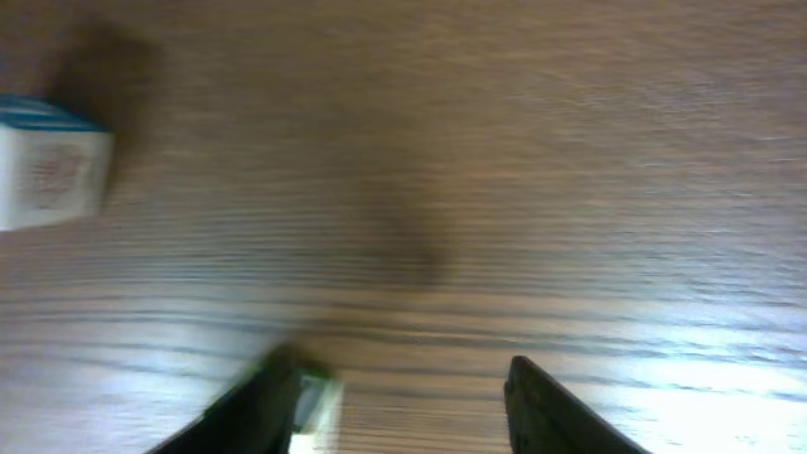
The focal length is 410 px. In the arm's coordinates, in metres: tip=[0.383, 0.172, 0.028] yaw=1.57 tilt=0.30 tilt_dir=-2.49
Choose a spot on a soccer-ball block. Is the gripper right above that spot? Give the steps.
Soccer-ball block: at (54, 145)
Spot straight below the gripper: (420, 316)
Error right in the picture ~ -0.102 m
Error up in the picture ~ 0.052 m
Picture right, in the arm's axes = (cos(yaw), sin(yaw)) = (cos(1.57), sin(1.57)) = (0.001, 1.000)
Picture up, in the arm's axes = (-sin(yaw), cos(yaw)) = (-1.000, 0.001)
Move = error right * picture right + error up * picture up = -0.102 * (0.001, 1.000) + 0.052 * (-1.000, 0.001) = (-0.052, -0.102) m
New position = tip + move = (0.383, 0.172) + (-0.052, -0.102) = (0.331, 0.070) m
Length of the move = sqrt((-0.052)**2 + (-0.102)**2) = 0.114 m
Lined up (within 0.02 m)? 0.114 >= 0.02, so no
